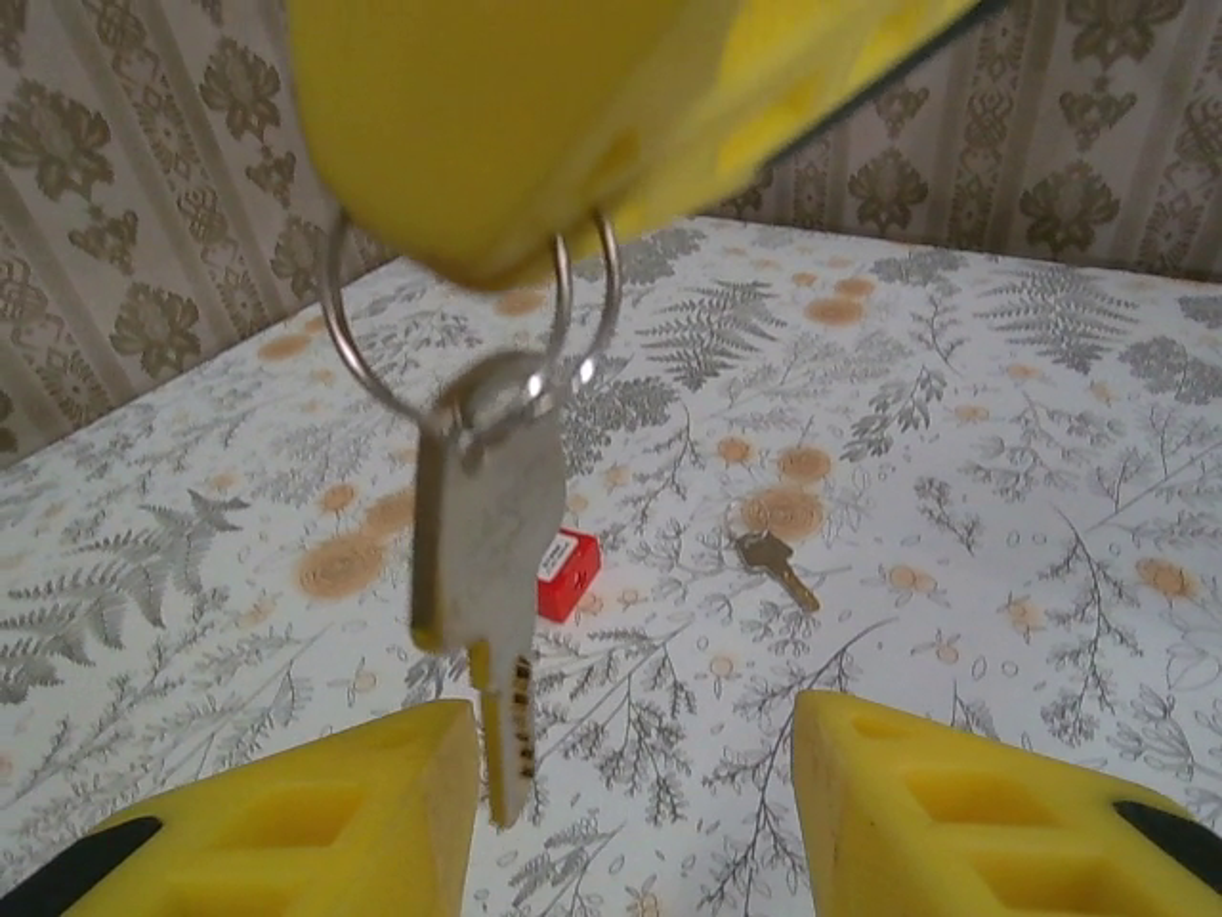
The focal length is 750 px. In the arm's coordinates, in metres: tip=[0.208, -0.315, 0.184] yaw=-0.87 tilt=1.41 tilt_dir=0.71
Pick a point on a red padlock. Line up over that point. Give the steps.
Red padlock: pixel (566, 572)
Where the gripper would land: (631, 732)
Gap right in the picture ~ -0.039 m
Gap up in the picture ~ 0.180 m
Picture right, in the arm's axes = (cos(yaw), sin(yaw)) = (cos(-0.87), sin(-0.87)) = (0.645, -0.764)
Picture up, in the arm's axes = (-sin(yaw), cos(yaw)) = (0.764, 0.645)
Move = gap right * picture right + gap up * picture up = -0.039 * (0.645, -0.764) + 0.180 * (0.764, 0.645) = (0.112, 0.146) m
Target = tip + move = (0.208, -0.315) + (0.112, 0.146) = (0.320, -0.169) m
Distance to move = sqrt(0.112**2 + 0.146**2) = 0.184 m
Lined up before moving (within 0.02 m)? 0.184 >= 0.02, so no
